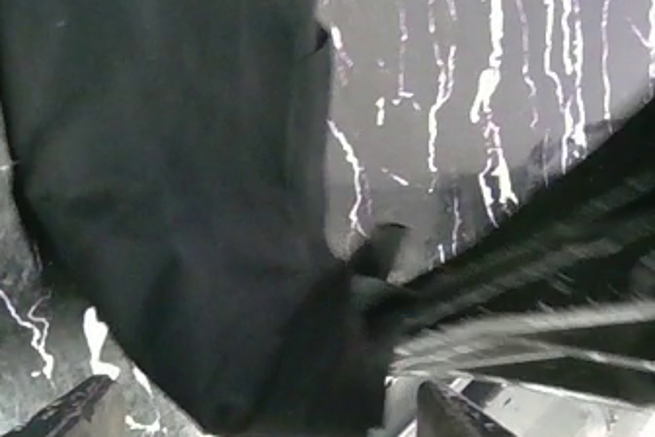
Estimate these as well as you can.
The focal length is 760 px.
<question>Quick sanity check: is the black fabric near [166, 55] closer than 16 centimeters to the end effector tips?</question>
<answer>Yes.</answer>
